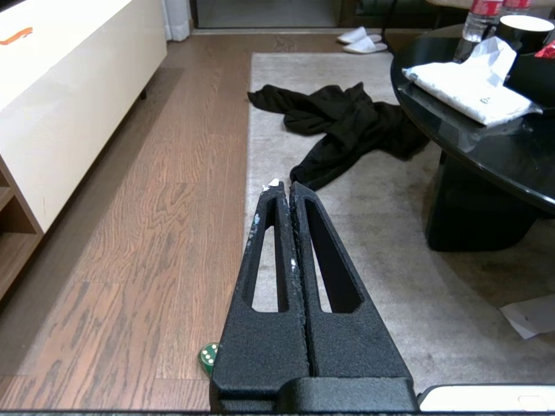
(1) Next: point (475, 213) or point (263, 107), which is closer to the camera?
Solution: point (475, 213)
(2) Give me the direct distance from point (77, 274) to point (475, 213). (in cm)
Solution: 96.3 cm
(3) Does point (77, 274) appear closer to the camera than point (177, 20) in this picture?
Solution: yes
(4) If I'm looking through this camera, how far away is point (538, 179)? (in cm)
Solution: 53.8 cm
